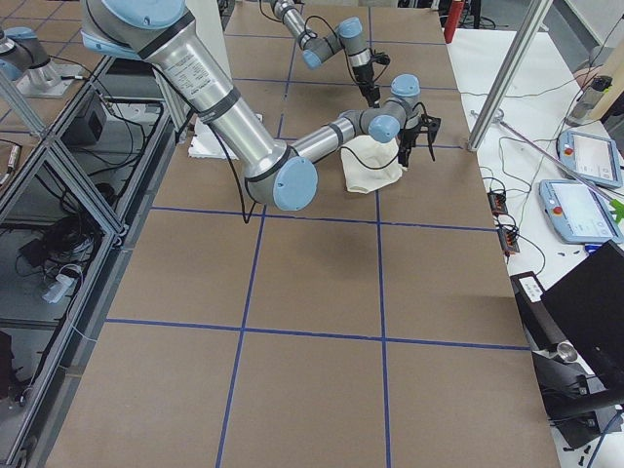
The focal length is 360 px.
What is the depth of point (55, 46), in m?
1.937
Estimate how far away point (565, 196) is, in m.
1.412
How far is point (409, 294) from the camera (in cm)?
108.6
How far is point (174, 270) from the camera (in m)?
1.132
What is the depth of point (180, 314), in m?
1.049
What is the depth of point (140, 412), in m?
0.899
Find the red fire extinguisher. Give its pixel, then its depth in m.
(450, 28), 2.062 m
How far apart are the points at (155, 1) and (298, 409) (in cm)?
89.8
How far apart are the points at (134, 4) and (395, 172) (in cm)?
99.3
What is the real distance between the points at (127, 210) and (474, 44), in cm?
230.8
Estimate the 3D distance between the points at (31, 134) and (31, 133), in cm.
0.4
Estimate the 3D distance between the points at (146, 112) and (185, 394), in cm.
240.9
